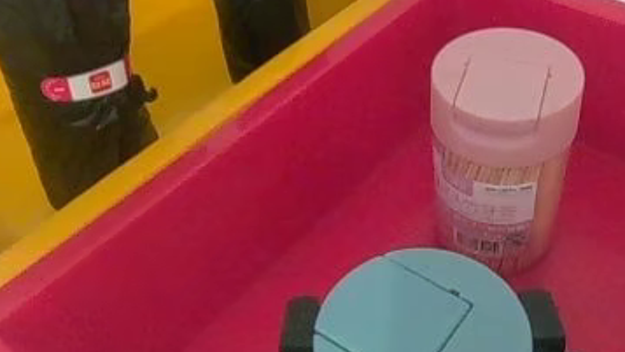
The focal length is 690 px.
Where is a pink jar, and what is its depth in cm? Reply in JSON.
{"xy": [505, 100], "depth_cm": 21.4}
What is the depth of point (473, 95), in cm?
21.7
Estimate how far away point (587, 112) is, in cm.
30.0
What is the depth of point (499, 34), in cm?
23.9
